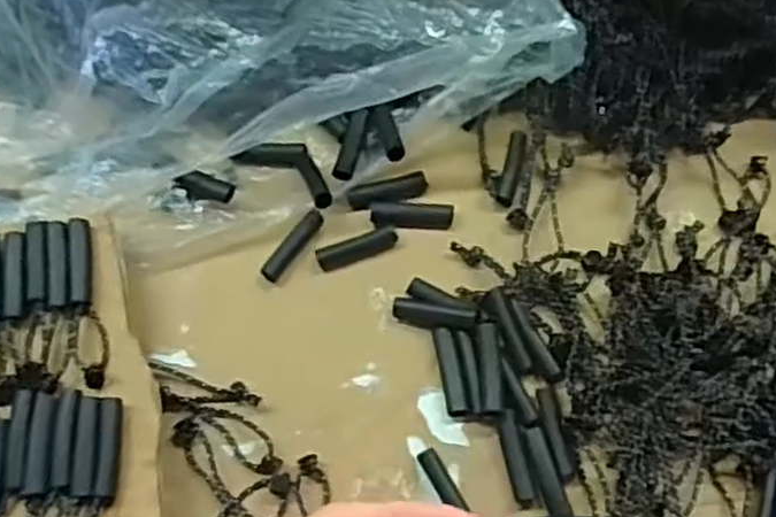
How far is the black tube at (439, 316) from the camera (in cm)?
35.4
